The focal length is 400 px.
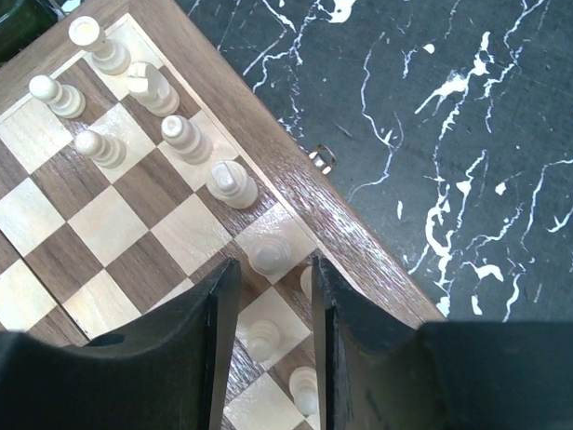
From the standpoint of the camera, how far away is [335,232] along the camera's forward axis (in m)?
0.20

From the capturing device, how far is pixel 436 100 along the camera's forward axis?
23.0 centimetres

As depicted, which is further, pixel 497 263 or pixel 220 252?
pixel 497 263

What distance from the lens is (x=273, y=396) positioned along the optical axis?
19.9cm

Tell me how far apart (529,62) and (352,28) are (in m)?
0.10

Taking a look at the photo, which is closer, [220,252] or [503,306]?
[220,252]

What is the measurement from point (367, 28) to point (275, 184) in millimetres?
110

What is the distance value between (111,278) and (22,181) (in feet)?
0.22

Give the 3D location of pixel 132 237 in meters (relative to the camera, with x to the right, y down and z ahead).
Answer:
(-0.077, 0.012, 0.204)

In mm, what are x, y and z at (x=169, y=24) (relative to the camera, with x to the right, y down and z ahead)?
(-60, -98, 210)

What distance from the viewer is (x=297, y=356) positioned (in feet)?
0.66

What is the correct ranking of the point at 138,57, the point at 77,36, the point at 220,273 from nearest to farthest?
1. the point at 220,273
2. the point at 77,36
3. the point at 138,57

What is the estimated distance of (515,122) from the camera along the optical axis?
0.23m

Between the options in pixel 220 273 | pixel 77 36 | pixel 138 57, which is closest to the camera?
pixel 220 273

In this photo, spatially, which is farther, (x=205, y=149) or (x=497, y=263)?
(x=497, y=263)

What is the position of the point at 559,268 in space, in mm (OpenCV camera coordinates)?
(156, 31, 224)

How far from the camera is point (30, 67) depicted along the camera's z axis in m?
0.21

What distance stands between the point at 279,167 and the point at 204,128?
0.04 meters

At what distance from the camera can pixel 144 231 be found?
20.5cm

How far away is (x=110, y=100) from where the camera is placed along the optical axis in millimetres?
208

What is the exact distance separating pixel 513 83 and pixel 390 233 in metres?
0.11

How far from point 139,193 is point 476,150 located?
186 millimetres

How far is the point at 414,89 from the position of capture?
0.757 feet
